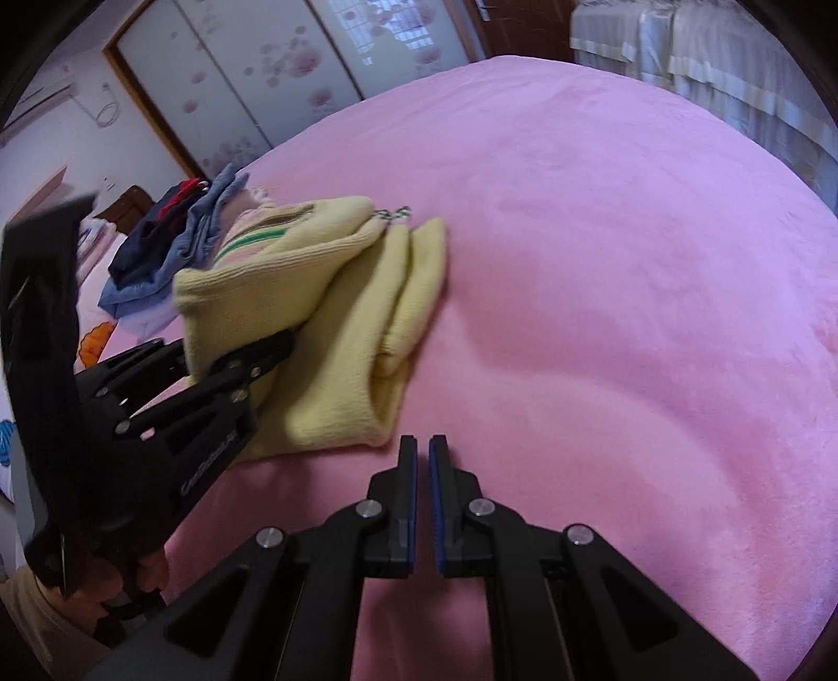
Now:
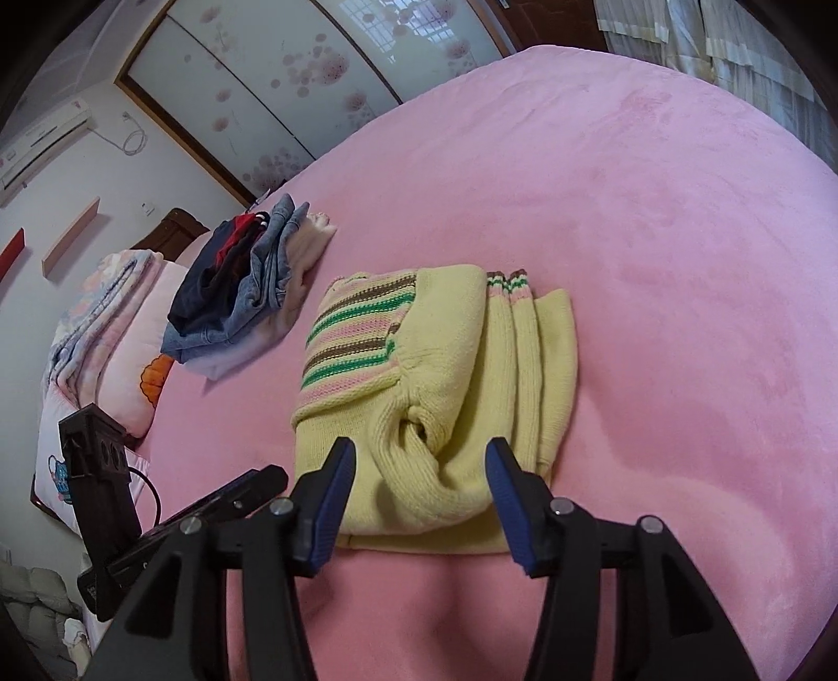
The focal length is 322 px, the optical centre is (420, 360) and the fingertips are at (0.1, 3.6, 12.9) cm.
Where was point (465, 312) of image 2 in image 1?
[337, 222]
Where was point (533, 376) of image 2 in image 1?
[392, 279]
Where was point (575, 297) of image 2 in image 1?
[452, 226]
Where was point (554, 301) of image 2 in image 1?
[430, 228]
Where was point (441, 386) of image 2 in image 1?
[294, 281]
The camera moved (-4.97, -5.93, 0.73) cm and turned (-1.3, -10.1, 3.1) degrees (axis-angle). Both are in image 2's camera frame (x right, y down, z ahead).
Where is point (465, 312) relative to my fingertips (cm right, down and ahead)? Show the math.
Match in image 1: (337, 222)
Lens distortion: too large to triangulate
Depth ≈ 18.0 cm
Right of the camera = (x − centre x) × depth / focal length = (465 − 420) × 18.0 / 322 = 2.5 cm
Down from the camera = (y − centre y) × depth / focal length = (312 − 360) × 18.0 / 322 = -2.7 cm
From the fingertips = (right, down, depth) − fingertips = (2.5, -2.7, 18.0) − (0.1, 3.6, 12.9) = (2.4, -6.3, 5.1) cm
If I closed now, would that point be between the fingertips? no
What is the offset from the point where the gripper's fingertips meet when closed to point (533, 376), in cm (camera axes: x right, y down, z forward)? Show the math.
Match in image 1: (392, 279)
Lens distortion: small
With the camera's turn undone = (392, 279) rotated by (1.3, 10.1, -3.1) degrees = (444, 271)
Parallax in y = 271 − 376 = -105 px
Pixels from centre = 271 − 360 = -89 px
Depth = (focal length × move down − pixels from centre × move ahead) / parallax = (322 × (-5.93) − (-89) × 0.73) / (-105) = (-1909.46 − (-64.97)) / (-105) = -1844.49 / (-105) = 17.6 cm
Right of the camera ≈ 6.5 cm
Down from the camera ≈ 0.9 cm
From the fingertips = (right, down, depth) − fingertips = (6.5, 0.9, 17.6) − (0.1, 3.6, 12.9) = (6.4, -2.7, 4.7) cm
If I closed now, would that point be between the fingertips? no
